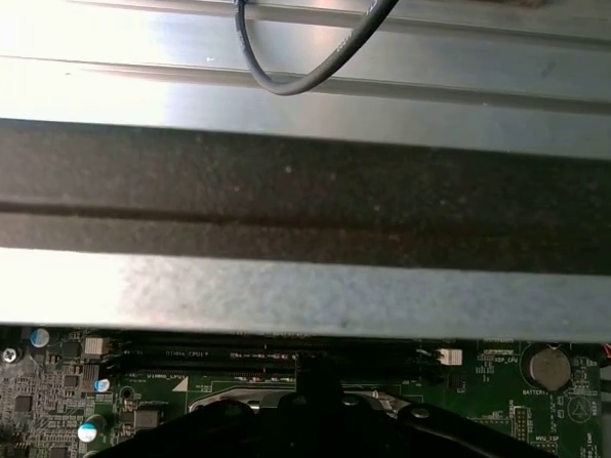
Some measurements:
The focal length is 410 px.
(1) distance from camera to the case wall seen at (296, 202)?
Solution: 3.8cm
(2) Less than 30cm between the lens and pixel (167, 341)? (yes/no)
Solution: yes
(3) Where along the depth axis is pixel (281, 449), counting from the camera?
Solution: 9.1cm
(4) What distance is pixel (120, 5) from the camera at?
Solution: 22.3cm
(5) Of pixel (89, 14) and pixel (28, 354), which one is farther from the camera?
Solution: pixel (89, 14)
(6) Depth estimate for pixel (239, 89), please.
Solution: 22.6cm
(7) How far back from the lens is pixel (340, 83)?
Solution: 23.2cm
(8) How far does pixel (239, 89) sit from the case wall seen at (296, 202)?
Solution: 20.6cm
